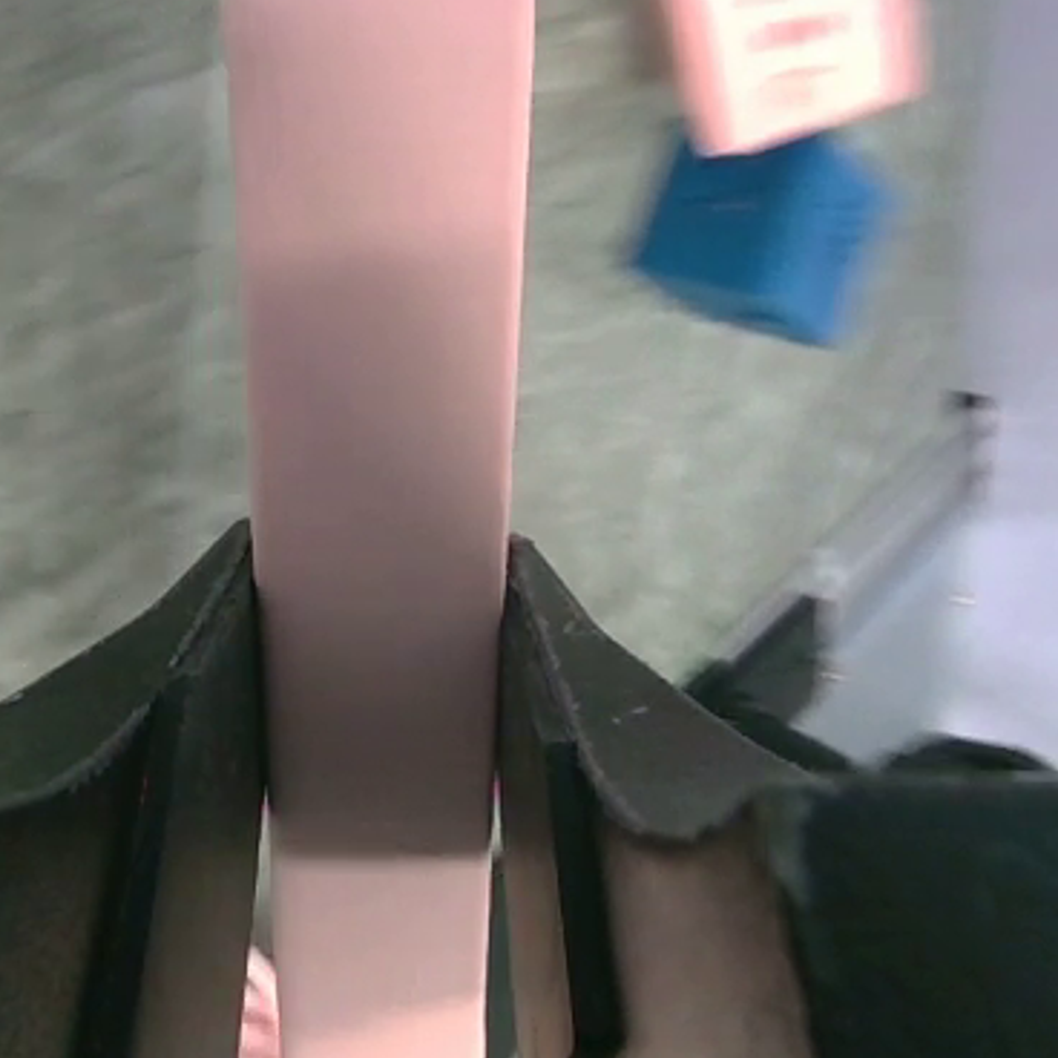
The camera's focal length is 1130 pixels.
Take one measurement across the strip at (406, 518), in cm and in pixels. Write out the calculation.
True size ~ 2.6 cm
Edges: (254, 518), (507, 518)
Apparent size = 507 - 254 = 253 px
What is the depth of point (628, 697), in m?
0.091
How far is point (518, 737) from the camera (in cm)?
10.2
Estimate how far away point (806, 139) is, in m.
0.357
